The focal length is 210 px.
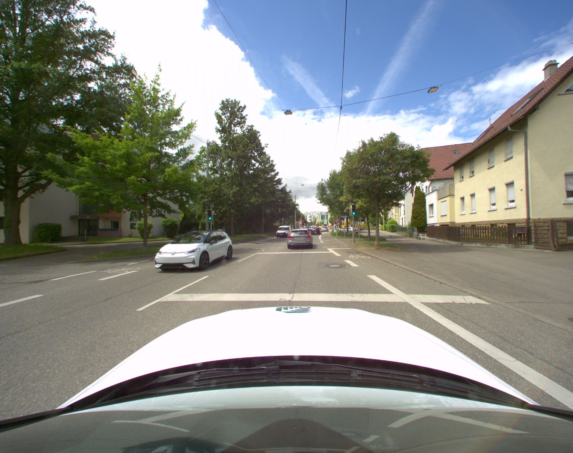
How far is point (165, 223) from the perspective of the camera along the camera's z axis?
28047mm

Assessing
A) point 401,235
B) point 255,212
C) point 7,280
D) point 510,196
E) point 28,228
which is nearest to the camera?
point 7,280

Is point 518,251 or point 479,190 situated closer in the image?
point 518,251

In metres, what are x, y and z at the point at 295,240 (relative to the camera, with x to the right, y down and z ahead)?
(0.38, 1.02, 14.85)

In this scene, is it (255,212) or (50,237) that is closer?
(50,237)

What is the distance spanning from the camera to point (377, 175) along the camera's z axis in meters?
13.6

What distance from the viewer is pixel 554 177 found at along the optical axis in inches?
473

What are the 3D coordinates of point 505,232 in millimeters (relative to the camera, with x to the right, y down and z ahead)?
(12914, 417, 12856)

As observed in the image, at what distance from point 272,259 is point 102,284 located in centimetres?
617

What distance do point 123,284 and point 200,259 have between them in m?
2.58

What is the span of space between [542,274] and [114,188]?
18971mm

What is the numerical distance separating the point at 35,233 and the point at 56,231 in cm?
179

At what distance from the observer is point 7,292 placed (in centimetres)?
571

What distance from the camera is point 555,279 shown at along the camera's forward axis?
5.89m

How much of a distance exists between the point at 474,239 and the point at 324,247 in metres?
9.85

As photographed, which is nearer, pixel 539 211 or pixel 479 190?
pixel 539 211

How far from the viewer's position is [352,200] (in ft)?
68.8

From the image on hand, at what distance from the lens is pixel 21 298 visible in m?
5.18

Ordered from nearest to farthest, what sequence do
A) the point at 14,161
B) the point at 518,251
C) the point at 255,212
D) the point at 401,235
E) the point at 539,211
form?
the point at 518,251 < the point at 539,211 < the point at 14,161 < the point at 401,235 < the point at 255,212

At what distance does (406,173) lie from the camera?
45.7ft

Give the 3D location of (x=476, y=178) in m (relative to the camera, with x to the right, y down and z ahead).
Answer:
(15.67, -3.88, 18.10)

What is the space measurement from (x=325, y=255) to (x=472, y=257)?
6.68 metres

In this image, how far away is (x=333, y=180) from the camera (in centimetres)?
2995
